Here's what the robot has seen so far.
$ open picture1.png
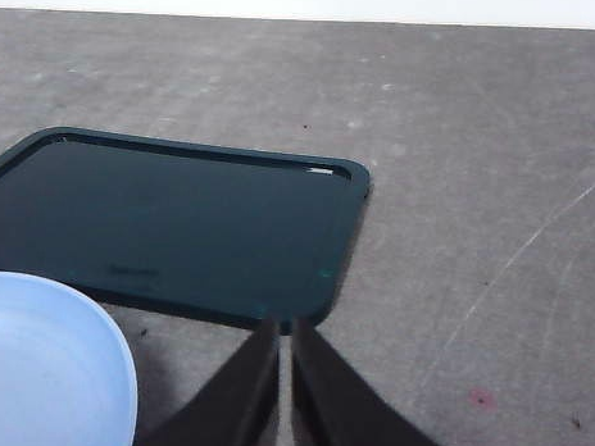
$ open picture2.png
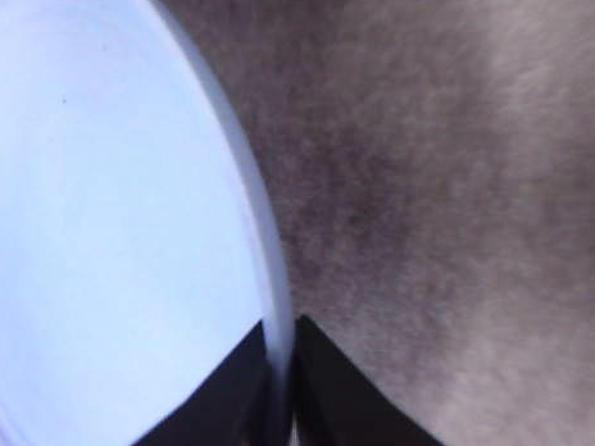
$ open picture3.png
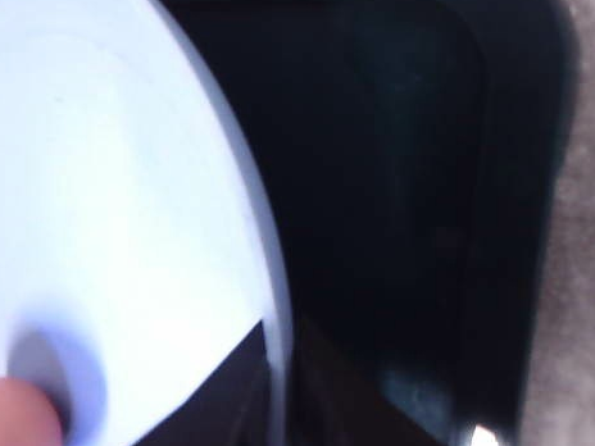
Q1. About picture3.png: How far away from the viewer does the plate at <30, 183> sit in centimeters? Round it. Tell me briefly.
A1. About 17 cm.

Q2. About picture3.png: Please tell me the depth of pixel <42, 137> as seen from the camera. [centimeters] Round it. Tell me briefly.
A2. Estimated at 17 cm.

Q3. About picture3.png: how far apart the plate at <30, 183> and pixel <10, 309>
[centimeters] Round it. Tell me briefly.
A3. Close to 5 cm.

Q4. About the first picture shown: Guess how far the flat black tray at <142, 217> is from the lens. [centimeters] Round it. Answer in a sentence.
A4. That's 36 cm.

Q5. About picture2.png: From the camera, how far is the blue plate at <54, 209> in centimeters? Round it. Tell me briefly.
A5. Around 18 cm.

